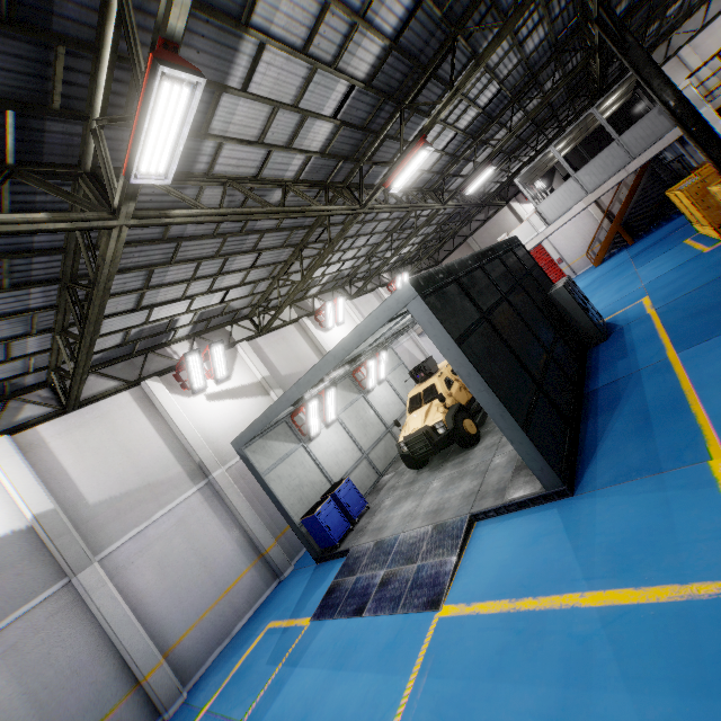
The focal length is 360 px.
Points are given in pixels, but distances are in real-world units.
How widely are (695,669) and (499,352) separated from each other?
504 cm

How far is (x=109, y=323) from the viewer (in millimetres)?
10188

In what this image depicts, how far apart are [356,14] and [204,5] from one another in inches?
122

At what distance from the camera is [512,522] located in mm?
6434

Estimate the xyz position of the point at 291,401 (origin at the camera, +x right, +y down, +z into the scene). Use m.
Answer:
(-1.72, 1.02, 8.93)

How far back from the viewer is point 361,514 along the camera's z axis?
1160 cm

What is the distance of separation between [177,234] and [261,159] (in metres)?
2.74

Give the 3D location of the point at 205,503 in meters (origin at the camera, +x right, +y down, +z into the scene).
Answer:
(-4.97, 4.57, 11.57)

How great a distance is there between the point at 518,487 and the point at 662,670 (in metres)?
3.73

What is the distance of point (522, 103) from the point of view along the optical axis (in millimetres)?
16000

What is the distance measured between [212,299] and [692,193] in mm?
17168

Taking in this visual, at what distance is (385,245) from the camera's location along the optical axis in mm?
21359

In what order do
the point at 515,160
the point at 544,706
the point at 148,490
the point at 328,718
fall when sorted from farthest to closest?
the point at 515,160, the point at 148,490, the point at 328,718, the point at 544,706

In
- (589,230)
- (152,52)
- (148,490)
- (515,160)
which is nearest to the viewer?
(152,52)

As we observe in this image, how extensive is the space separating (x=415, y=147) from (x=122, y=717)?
15930 millimetres

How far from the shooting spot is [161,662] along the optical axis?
8.94m

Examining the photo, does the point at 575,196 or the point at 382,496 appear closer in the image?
the point at 382,496

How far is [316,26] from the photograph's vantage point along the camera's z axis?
6.40 m

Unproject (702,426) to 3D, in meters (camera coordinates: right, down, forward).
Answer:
(5.14, 0.99, 5.42)

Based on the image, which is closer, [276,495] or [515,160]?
[276,495]

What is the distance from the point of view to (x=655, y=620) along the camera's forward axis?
140 inches

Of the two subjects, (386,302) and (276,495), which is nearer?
(386,302)

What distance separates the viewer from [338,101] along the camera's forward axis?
848cm
